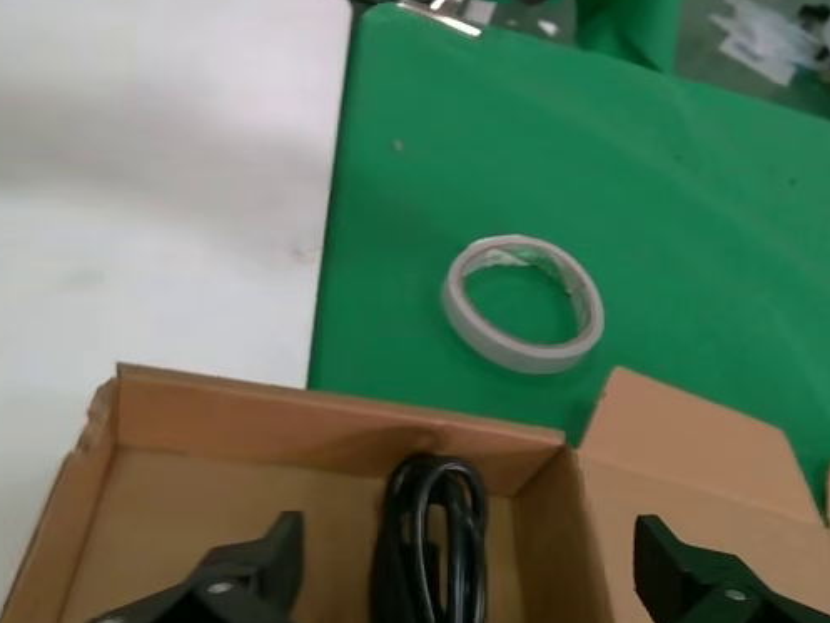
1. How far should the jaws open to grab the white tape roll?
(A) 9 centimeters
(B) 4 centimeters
(A)
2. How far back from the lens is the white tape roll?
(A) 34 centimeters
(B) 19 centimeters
(A)
